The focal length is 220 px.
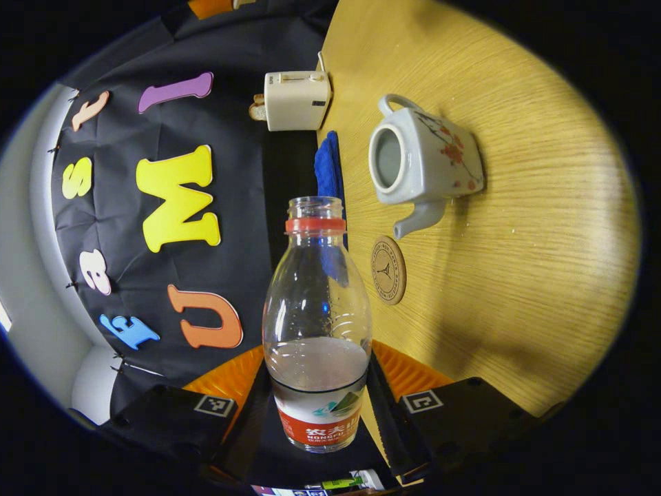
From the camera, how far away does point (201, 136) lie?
0.51 metres

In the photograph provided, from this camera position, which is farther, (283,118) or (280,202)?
(280,202)

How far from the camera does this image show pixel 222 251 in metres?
0.60

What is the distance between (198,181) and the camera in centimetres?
54.2

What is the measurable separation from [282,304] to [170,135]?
781mm

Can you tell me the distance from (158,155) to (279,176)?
44.4 cm

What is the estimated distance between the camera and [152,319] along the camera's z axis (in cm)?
60.7

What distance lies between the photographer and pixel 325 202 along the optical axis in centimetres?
9.3

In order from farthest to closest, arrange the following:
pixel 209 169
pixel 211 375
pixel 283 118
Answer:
pixel 209 169 → pixel 283 118 → pixel 211 375

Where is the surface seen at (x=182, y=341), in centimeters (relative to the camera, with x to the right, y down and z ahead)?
(-57.7, 41.8, 64.0)

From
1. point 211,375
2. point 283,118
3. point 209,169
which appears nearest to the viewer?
point 211,375

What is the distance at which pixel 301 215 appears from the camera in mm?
92

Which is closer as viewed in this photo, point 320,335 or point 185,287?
point 320,335

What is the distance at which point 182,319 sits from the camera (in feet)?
2.05

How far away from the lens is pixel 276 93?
34.5cm

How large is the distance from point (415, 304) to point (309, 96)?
1.582ft

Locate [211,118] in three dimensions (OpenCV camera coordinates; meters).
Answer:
(-0.368, -0.468, 0.493)

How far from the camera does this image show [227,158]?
1.795 ft

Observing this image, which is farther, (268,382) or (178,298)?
(178,298)

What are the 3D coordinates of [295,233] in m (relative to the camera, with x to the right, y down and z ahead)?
(-0.015, -0.007, 0.094)

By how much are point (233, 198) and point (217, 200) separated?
0.167 ft

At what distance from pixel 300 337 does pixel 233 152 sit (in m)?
0.65

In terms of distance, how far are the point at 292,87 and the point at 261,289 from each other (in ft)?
2.07
